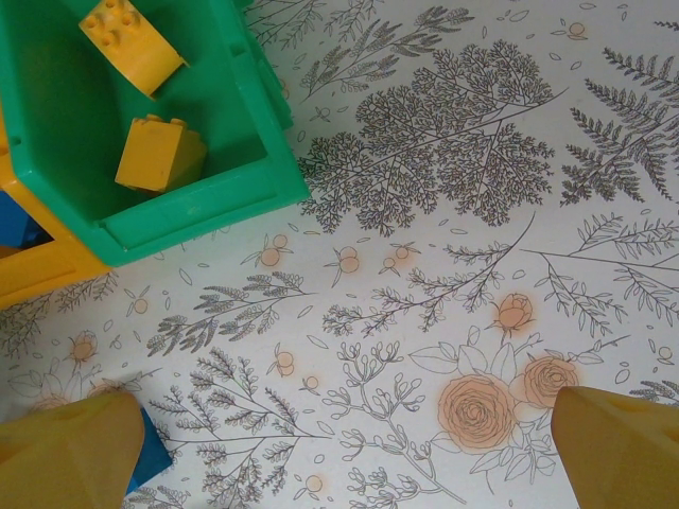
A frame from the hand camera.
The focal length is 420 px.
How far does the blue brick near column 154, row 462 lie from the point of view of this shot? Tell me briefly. 23.4 centimeters, roughly.
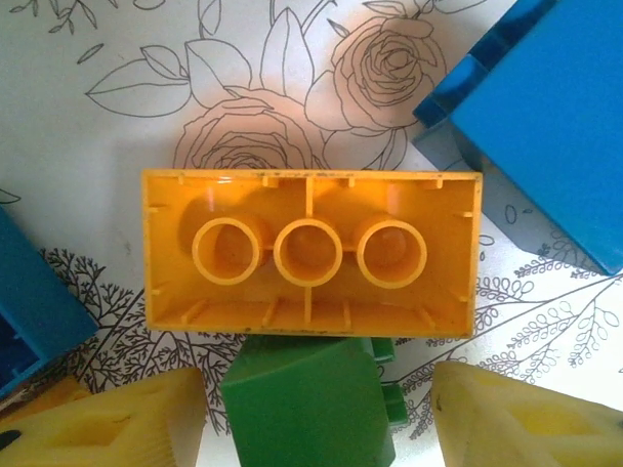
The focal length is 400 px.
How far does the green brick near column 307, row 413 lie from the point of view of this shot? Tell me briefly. 7.6 centimeters, roughly.
